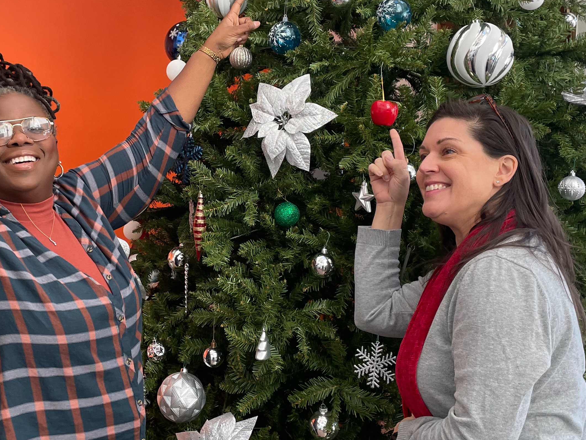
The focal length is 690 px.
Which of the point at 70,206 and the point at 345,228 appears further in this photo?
the point at 345,228

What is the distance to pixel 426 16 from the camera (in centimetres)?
152

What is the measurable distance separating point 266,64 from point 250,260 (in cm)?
46

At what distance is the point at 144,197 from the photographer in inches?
57.4

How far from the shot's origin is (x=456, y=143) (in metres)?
1.26

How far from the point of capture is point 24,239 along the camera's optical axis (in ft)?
3.61

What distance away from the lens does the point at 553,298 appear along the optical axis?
1.10 m

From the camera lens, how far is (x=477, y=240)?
121 cm

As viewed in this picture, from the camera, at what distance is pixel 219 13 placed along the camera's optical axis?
1586 millimetres

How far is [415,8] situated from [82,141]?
88.7 inches

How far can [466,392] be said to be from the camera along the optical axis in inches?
41.6

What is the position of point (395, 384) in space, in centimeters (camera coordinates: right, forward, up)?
(22, 154, -36)

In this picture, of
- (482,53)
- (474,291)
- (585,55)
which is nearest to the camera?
(474,291)

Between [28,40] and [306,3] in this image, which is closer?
[306,3]

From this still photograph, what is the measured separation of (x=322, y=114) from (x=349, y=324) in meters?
0.47

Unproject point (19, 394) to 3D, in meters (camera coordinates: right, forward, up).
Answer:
(-0.43, 1.05, -0.27)

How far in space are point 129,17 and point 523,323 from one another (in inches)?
116

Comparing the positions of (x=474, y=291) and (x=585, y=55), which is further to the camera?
(x=585, y=55)

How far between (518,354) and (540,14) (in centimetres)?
93

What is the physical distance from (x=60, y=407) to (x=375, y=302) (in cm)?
65

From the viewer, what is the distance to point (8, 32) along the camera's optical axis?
311 cm

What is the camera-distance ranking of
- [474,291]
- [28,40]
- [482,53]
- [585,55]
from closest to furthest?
[474,291] < [482,53] < [585,55] < [28,40]

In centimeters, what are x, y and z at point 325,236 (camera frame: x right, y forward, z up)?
(7, 149, -4)
